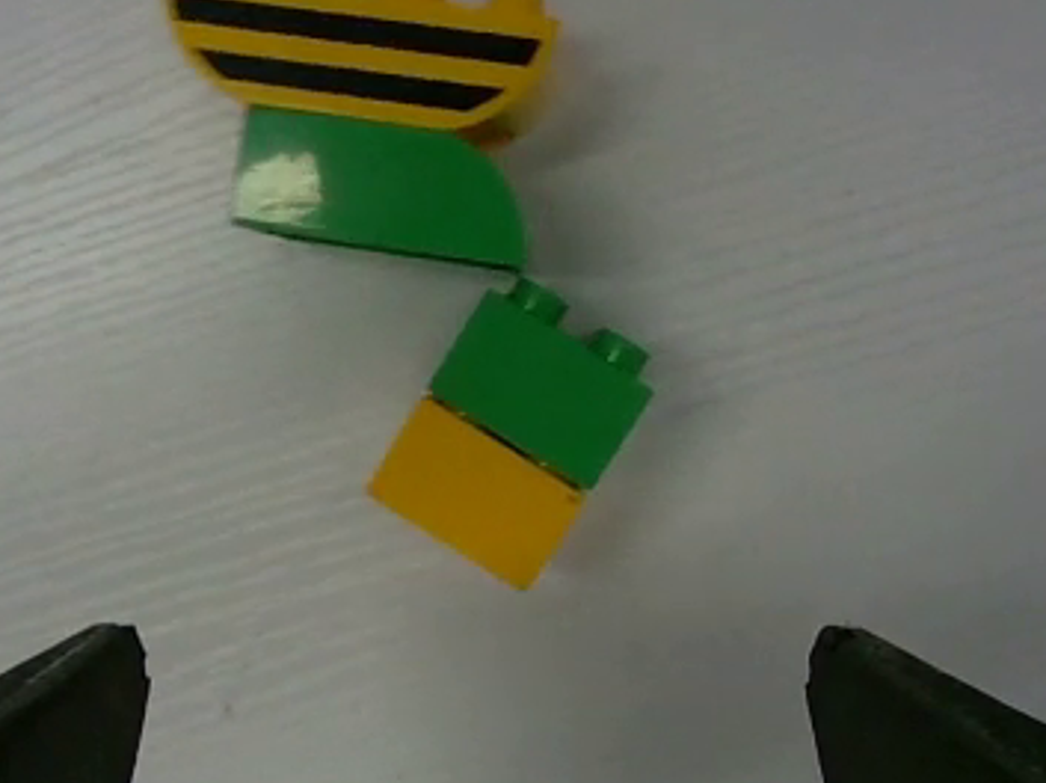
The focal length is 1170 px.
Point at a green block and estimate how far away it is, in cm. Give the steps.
Pixel: (318, 176)
Opposite edges: (237, 164), (515, 206)
Size in the image = sqrt((515 - 237)^2 + (206 - 164)^2) = 281 px
Actual size ≈ 4.5 cm
Depth = focal length * actual size / size in the image = 1170 * 4.5 / 281 = 18.7 cm
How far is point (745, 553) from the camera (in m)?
0.217
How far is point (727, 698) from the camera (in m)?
0.221
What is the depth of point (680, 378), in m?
0.213
